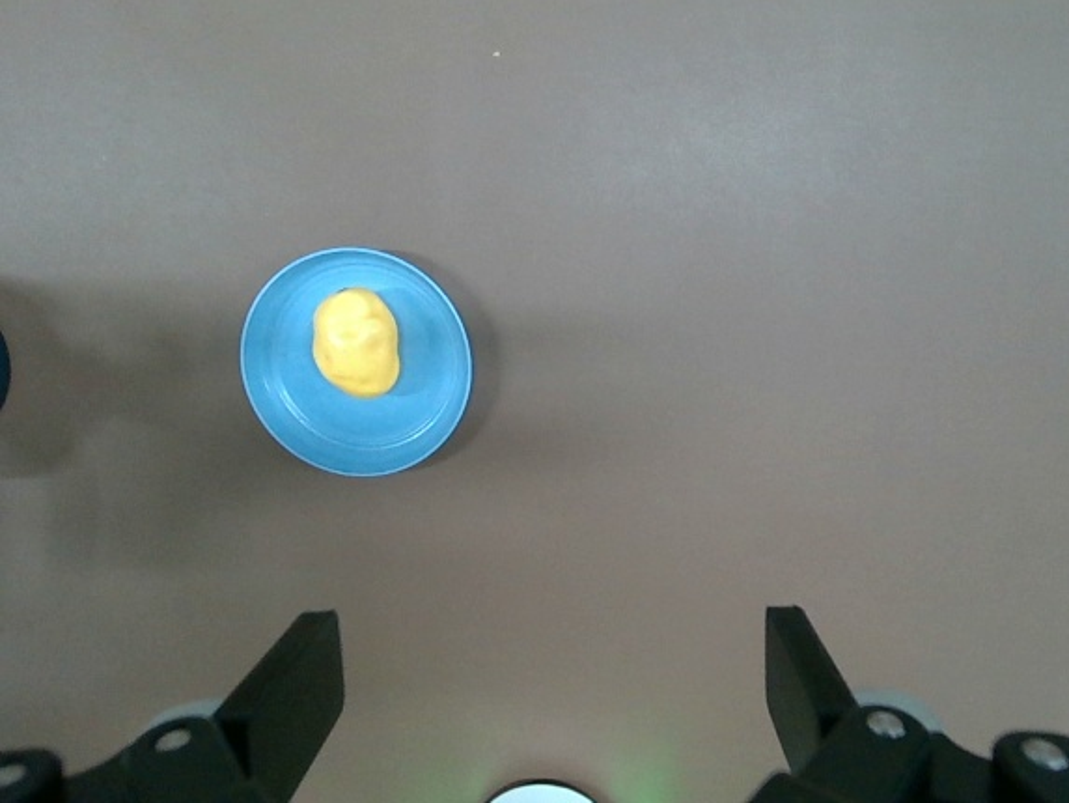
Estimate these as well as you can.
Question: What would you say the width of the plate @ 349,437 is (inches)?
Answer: Just about 7.7in.

